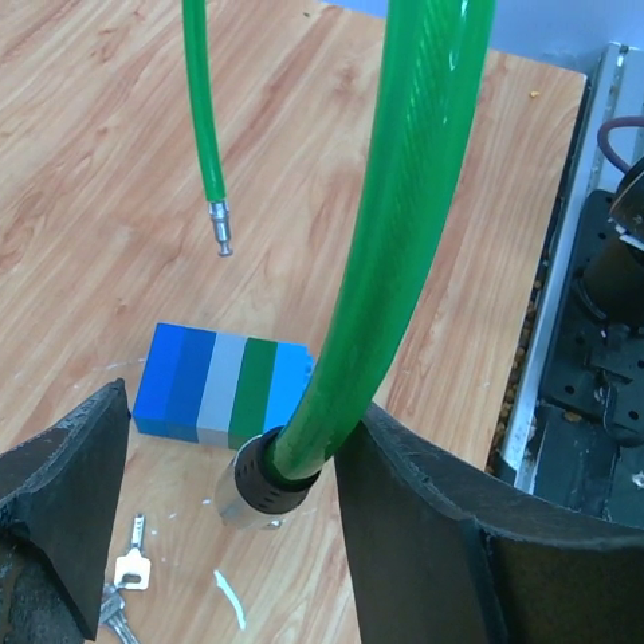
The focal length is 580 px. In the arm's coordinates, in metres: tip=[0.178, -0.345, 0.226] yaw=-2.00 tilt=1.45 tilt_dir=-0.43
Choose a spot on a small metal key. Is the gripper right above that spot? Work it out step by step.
Small metal key: at (133, 566)
Spot straight below the gripper: (241, 556)
Offset right in the image ≈ -0.061 m
Offset up in the image ≈ -0.007 m
Image right, in the arm's axes = (cos(yaw), sin(yaw)) = (cos(-2.00), sin(-2.00)) = (-0.416, -0.909)
Image up, in the arm's axes = (-sin(yaw), cos(yaw)) = (0.909, -0.416)
Move = offset right · image right + offset up · image up = -0.061 · (-0.416, -0.909) + (-0.007) · (0.909, -0.416) = (0.019, 0.058) m
Goal = tip + move = (0.178, -0.345) + (0.019, 0.058) = (0.197, -0.287) m
Distance to move = √(0.019² + 0.058²) = 0.061 m
Lined up (within 0.02 m)? 0.061 ≥ 0.02, so no
